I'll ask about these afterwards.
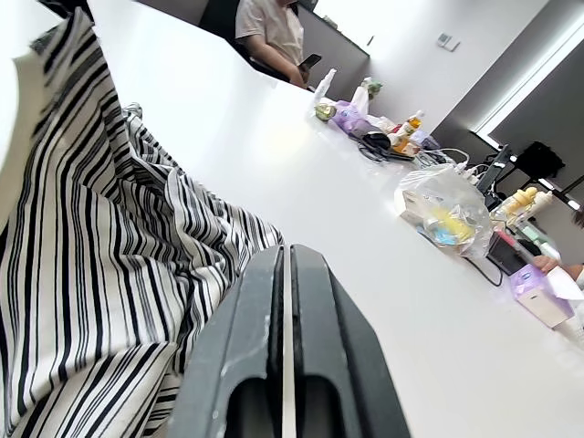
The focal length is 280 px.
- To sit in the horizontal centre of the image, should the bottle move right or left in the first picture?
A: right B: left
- B
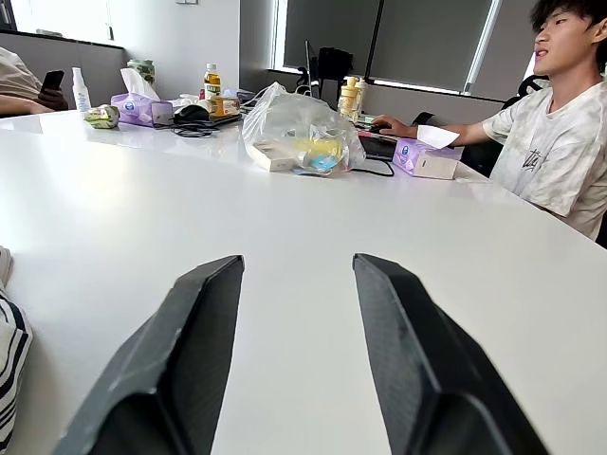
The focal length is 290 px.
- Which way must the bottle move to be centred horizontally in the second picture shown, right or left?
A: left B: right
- B
